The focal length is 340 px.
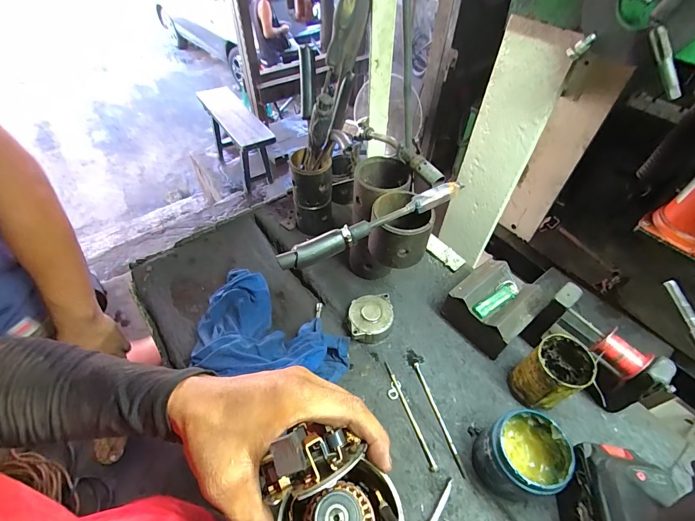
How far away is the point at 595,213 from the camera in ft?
6.813

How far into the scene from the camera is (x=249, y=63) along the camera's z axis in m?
2.296

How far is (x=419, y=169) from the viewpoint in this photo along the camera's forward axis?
51.9cm

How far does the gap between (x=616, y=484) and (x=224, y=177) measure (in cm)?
281.4

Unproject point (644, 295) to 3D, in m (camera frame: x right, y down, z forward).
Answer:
(1.313, 0.155, 1.518)

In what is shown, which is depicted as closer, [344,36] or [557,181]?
[344,36]

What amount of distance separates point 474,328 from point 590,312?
42.3cm

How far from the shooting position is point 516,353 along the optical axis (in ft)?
1.980

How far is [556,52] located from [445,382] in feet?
1.780

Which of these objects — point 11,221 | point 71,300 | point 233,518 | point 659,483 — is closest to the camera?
point 233,518

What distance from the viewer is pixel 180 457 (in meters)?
1.249

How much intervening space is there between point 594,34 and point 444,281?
435mm

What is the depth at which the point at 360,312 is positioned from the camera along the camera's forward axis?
1.980 ft

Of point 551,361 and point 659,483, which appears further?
point 551,361

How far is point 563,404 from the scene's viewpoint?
54.7cm

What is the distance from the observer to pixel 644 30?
41.0 cm

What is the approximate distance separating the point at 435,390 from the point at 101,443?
1300mm

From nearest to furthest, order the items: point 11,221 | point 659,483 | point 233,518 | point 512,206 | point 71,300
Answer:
point 233,518 → point 659,483 → point 11,221 → point 71,300 → point 512,206

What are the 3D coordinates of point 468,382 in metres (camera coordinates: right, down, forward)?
(0.200, 0.202, 0.566)

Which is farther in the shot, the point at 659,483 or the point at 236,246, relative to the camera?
the point at 236,246

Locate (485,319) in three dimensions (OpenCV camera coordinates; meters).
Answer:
(0.222, 0.095, 0.554)

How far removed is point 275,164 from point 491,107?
2.340 meters

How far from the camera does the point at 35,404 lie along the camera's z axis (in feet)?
0.851
